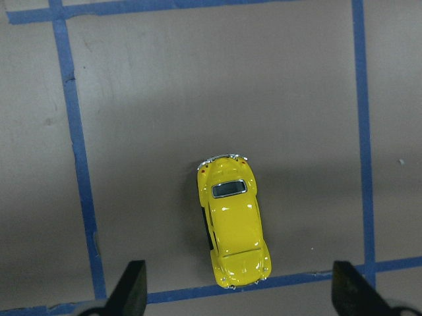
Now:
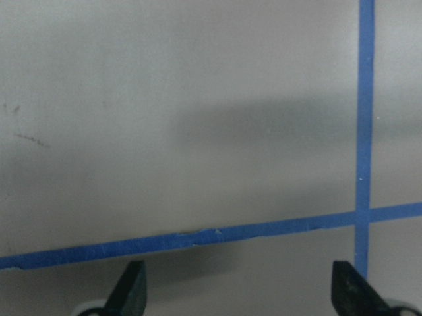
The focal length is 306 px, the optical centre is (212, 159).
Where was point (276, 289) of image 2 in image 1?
[298, 60]
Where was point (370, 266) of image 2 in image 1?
[380, 46]
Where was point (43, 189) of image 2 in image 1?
out of view
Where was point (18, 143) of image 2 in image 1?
out of view
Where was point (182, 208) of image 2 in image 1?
out of view
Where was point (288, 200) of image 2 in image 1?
out of view
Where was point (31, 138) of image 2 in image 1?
out of view
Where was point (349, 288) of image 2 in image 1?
on the gripper
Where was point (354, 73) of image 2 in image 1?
out of view
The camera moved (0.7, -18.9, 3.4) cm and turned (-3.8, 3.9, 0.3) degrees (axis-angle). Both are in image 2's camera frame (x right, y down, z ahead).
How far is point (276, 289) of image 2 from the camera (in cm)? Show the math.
Match in image 1: (298, 60)
Lens distortion: small
Without the rotation = (298, 60) rotated by (3.8, -3.9, -0.3) degrees = (277, 39)
Parallax in y = 39 - 289 = -250 px
Pixels from centre = 39 - 159 = -120 px
Depth = (focal length × move down - pixels from centre × move ahead) / parallax = (306 × (-18.9) - (-120) × 3.4) / (-250) = (-5783.4 - (-408)) / (-250) = -5375.4 / (-250) = 21.5 cm
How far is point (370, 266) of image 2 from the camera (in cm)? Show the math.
Match in image 1: (380, 46)
Lens distortion: small
Without the rotation = (380, 46) rotated by (3.8, -3.9, -0.3) degrees = (357, 26)
Parallax in y = 26 - 266 = -240 px
Pixels from centre = 26 - 159 = -133 px
Depth = (focal length × move down - pixels from centre × move ahead) / parallax = (306 × (-18.9) - (-133) × 3.4) / (-240) = (-5783.4 - (-452.2)) / (-240) = -5331.2 / (-240) = 22.2 cm
